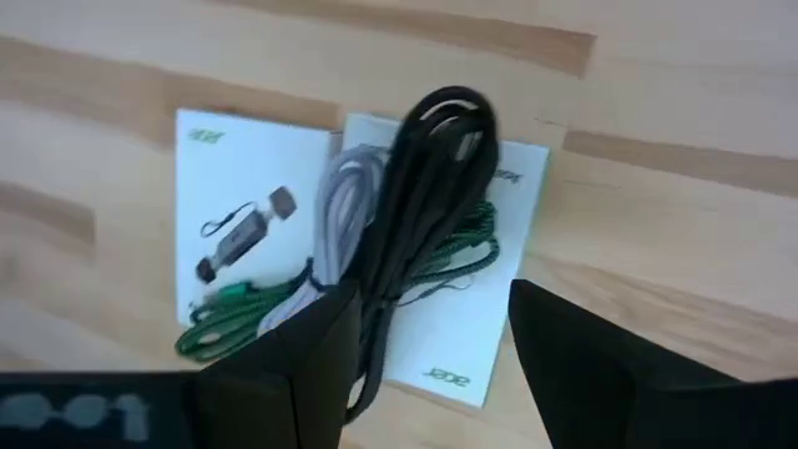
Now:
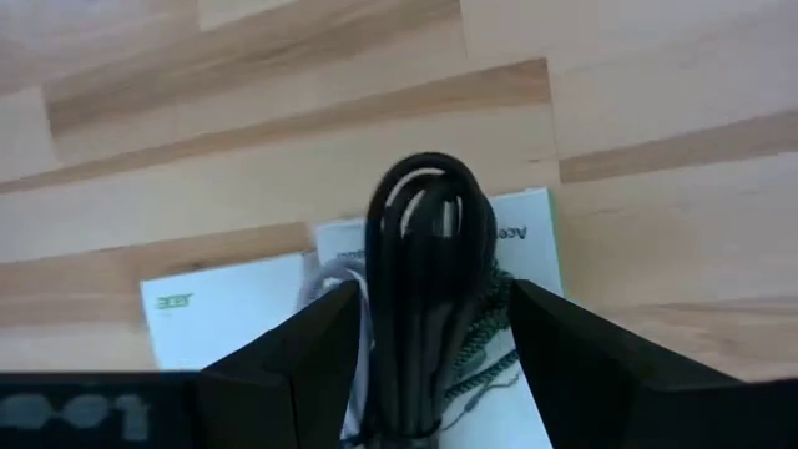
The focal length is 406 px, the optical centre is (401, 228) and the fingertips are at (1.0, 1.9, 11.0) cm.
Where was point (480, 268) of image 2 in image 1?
[473, 193]
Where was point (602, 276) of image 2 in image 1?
[564, 231]
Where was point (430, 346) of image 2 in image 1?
[416, 237]
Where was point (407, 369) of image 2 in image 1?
[391, 249]
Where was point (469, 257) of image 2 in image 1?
[468, 183]
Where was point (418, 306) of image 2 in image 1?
[418, 203]
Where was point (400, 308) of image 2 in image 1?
[403, 200]
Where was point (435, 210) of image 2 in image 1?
[457, 136]
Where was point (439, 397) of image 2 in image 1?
[407, 278]
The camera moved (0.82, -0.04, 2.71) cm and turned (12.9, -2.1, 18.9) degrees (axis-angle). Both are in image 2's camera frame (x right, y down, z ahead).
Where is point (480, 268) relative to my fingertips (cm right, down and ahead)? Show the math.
Same point in image 1: (473, 193)
Lens distortion: small
Without the rotation = (473, 193) rotated by (-12.9, 2.1, -18.9) degrees = (488, 259)
Disparity in y = 259 - 268 = -9 px, too small to triangulate
Estimated depth: about 10.8 cm
Right of the camera = (x - centre x) * depth / focal length = (480 - 401) * 10.8 / 406 = 2.1 cm
Down from the camera = (y - centre y) * depth / focal length = (268 - 228) * 10.8 / 406 = 1.1 cm
Offset = (right, down, depth) - fingertips = (2.1, 1.1, 10.8) - (1.0, 1.9, 11.0) = (1.1, -0.8, -0.2) cm
Is that point where the fingertips would close? yes
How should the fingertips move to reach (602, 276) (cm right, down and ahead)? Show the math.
Same point in image 1: (564, 231)
Lens distortion: small, but the point shifts too little to triangulate reliably
Estimated depth: about 13.7 cm
Right of the camera = (x - centre x) * depth / focal length = (602 - 401) * 13.7 / 406 = 6.8 cm
Down from the camera = (y - centre y) * depth / focal length = (276 - 228) * 13.7 / 406 = 1.6 cm
Offset = (right, down, depth) - fingertips = (6.8, 1.6, 13.7) - (1.0, 1.9, 11.0) = (5.8, -0.3, 2.7) cm
Is that point where the fingertips would close? no
